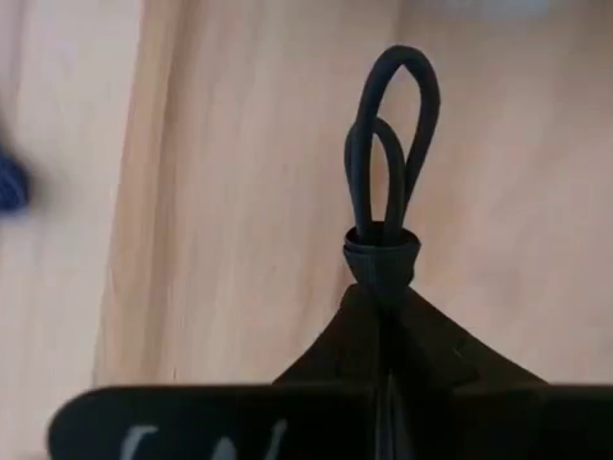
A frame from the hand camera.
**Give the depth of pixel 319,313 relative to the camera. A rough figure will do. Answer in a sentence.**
It's roughly 16 cm from the lens.

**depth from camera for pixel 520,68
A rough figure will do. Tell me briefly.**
Maybe 14 cm.

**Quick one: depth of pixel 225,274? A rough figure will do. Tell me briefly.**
Estimated at 16 cm.

